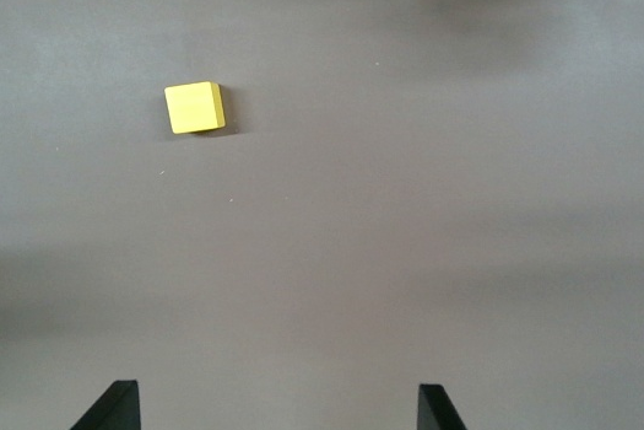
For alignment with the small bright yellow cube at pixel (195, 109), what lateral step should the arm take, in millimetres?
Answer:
114 to the left
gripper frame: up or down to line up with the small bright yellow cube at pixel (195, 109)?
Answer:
up
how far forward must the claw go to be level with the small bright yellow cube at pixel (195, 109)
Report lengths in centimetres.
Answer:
36.7
